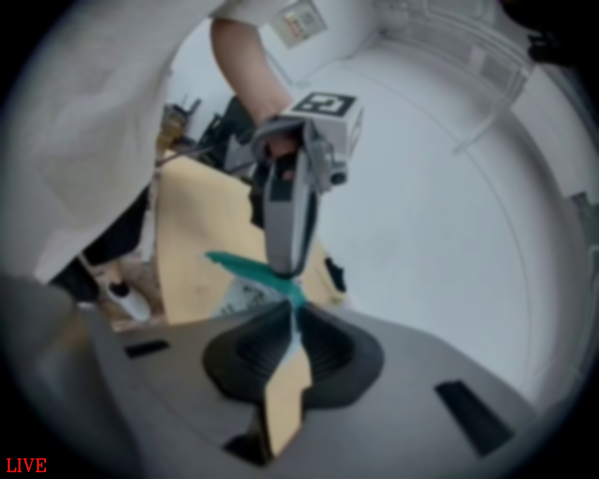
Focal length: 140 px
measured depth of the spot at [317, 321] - 82 mm
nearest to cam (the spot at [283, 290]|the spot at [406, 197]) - The spot at [283, 290]
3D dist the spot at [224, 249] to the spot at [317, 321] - 356 mm
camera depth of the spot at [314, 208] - 161 mm
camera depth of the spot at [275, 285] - 108 mm
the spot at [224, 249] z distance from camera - 362 mm
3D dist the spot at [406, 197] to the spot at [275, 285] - 1077 mm
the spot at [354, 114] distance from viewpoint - 100 mm
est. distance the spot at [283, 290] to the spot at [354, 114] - 170 mm
